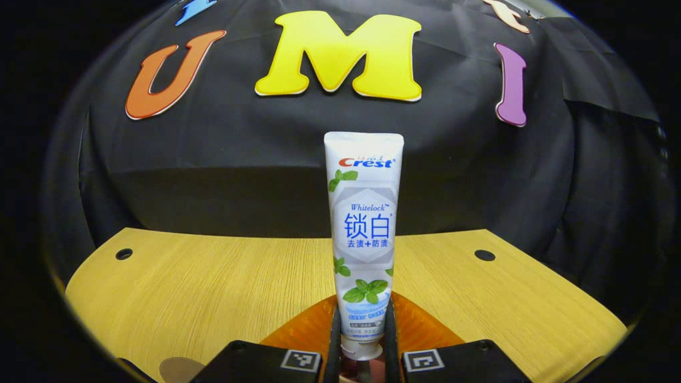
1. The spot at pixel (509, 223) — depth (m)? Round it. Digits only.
0.52
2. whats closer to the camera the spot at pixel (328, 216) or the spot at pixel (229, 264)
spot at pixel (229, 264)
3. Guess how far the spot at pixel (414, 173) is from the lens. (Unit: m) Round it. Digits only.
0.44
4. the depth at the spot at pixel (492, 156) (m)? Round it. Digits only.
0.45
